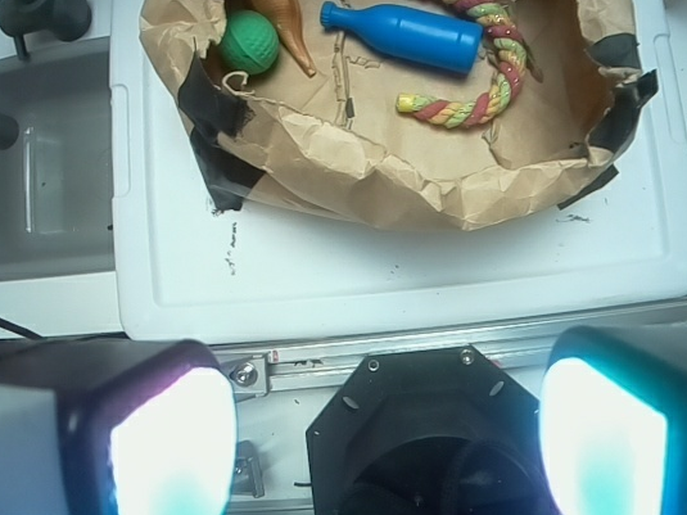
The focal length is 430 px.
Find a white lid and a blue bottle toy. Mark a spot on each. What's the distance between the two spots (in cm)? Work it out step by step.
White lid: at (408, 275), depth ≈ 29.4 cm
Blue bottle toy: at (402, 35), depth ≈ 28.9 cm
Difference in the image plane ≈ 16.6 cm
Depth difference = 29.4 - 28.9 = 0.5 cm
Total distance = √(difference in the image plane² + depth difference²) = √(16.6² + 0.5²) = 16.6 cm
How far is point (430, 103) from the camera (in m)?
0.30
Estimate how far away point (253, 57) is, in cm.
28.7
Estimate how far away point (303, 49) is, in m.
0.30
